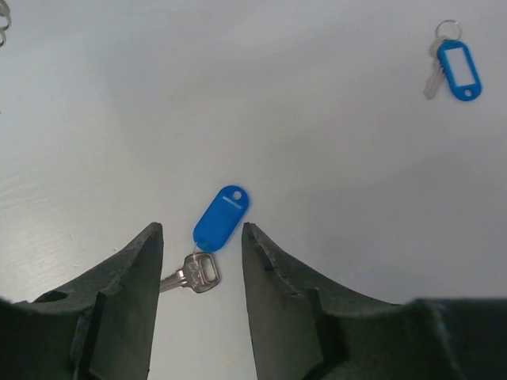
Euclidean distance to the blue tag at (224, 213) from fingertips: 76 mm
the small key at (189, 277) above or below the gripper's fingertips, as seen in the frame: below
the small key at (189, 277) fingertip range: 77 mm
